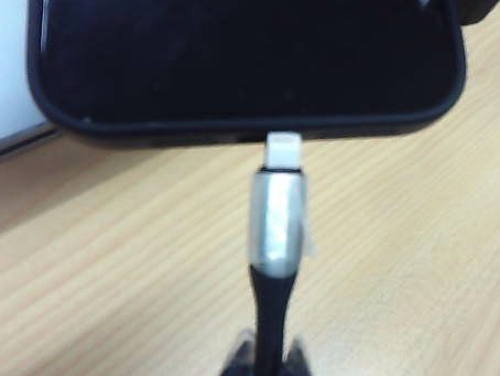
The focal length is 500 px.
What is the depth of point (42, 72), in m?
0.08
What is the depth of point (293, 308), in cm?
17.9
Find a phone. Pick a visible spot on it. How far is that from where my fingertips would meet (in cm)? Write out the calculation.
Where the fingertips would meet: pixel (268, 358), depth ≈ 9.5 cm
Phone: pixel (243, 14), depth ≈ 8.9 cm
Forward = object depth − fingertip depth = 8.9 − 9.5 = -0.6 cm
Right of the fingertips ≈ -0.4 cm
Down from the fingertips ≈ -6.3 cm
Distance = √(forward² + right² + down²) = √((-0.6)² + (-0.4)² + (-6.3)²) = 6.3 cm
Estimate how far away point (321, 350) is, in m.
0.18
